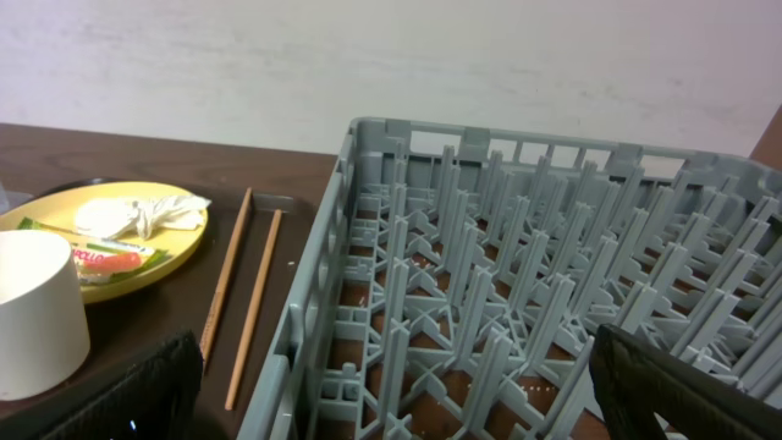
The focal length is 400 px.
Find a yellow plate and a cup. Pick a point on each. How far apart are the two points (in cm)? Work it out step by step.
Yellow plate: pixel (53, 209), depth ≈ 39.4 cm
Cup: pixel (44, 336), depth ≈ 22.9 cm
Gap in the image plane ≈ 15.6 cm
Depth gap = 39.4 − 22.9 = 16.5 cm
Straight-line distance = √(gap in the image plane² + depth gap²) = √(15.6² + 16.5²) = 22.7 cm
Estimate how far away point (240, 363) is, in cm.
27.3
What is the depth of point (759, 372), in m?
0.28
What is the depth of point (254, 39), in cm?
53.7
